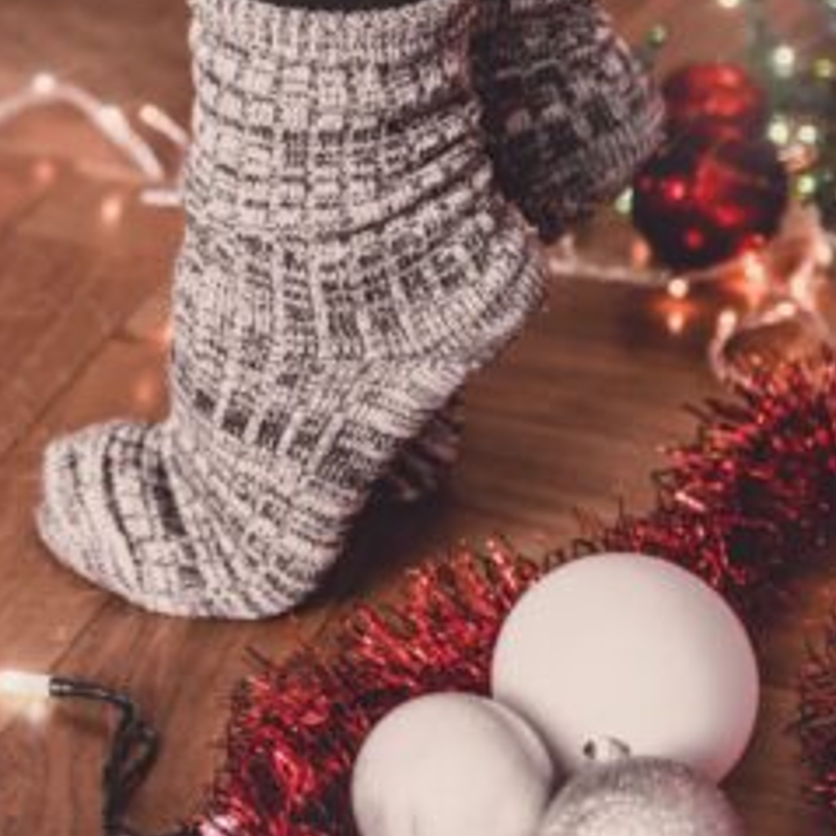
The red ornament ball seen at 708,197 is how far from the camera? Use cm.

around 185.3 centimeters

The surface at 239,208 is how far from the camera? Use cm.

around 159.4 centimeters

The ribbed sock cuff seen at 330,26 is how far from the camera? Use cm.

around 154.9 centimeters

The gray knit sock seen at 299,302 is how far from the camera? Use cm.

around 160.7 centimeters

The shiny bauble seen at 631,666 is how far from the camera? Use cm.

around 150.2 centimeters

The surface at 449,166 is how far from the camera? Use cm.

around 159.4 centimeters

